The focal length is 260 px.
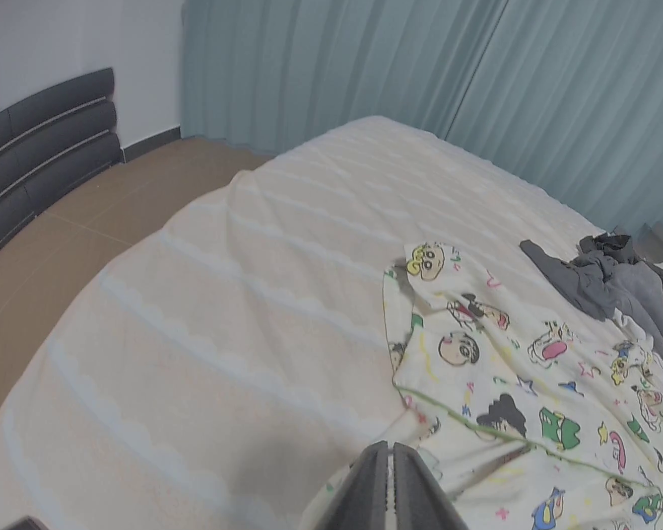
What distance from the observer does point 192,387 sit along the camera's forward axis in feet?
0.522

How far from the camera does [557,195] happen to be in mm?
1137

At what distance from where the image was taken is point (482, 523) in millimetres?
89

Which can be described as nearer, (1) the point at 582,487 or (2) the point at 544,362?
(1) the point at 582,487

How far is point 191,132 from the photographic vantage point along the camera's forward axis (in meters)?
1.690

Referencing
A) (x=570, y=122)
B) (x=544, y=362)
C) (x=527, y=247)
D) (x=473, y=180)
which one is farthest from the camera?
(x=570, y=122)

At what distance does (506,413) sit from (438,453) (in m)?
0.072

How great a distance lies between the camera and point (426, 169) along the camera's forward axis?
0.597 metres

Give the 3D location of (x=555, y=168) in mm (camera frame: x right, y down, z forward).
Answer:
(1163, -586, 1071)

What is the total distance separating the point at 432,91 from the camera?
44.48 inches

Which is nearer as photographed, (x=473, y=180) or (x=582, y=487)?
(x=582, y=487)

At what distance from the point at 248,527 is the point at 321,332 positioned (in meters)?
0.145

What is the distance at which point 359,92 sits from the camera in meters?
1.256

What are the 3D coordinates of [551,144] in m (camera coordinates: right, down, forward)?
(1.092, -0.693, 1.019)

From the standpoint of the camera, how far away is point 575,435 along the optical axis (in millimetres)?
134

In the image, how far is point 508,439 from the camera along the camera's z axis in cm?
13.8

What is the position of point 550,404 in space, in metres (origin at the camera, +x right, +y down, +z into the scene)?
(0.198, 0.124, 0.162)

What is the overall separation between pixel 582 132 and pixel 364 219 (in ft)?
4.871

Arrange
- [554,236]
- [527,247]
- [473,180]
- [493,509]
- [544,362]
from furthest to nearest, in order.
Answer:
[473,180] → [554,236] → [527,247] → [544,362] → [493,509]

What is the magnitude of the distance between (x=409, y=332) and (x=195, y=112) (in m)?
1.997

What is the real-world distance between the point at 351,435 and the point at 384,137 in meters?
0.817

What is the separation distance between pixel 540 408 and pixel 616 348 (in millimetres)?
258

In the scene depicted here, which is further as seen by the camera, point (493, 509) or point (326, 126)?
point (326, 126)
